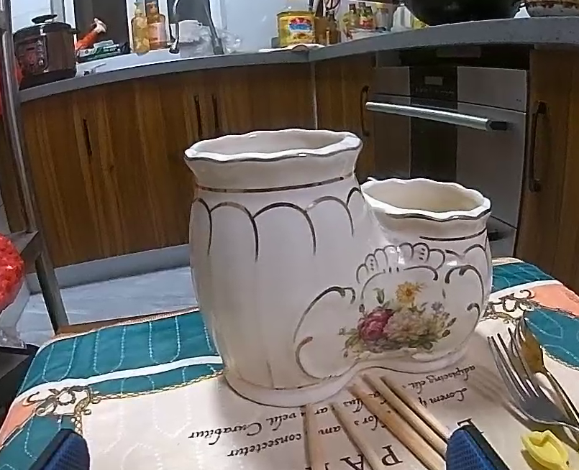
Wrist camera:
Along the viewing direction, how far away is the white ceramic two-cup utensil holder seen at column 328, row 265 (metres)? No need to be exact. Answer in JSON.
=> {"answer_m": 0.19}
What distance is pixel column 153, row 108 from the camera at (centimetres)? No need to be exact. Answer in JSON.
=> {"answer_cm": 147}
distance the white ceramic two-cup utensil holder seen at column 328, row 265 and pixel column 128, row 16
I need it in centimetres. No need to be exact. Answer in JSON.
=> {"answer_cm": 218}
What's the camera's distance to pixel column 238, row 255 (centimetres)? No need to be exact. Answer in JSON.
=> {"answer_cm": 19}
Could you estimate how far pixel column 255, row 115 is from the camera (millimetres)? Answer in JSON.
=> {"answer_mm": 1583}
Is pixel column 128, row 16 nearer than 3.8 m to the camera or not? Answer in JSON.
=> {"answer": true}
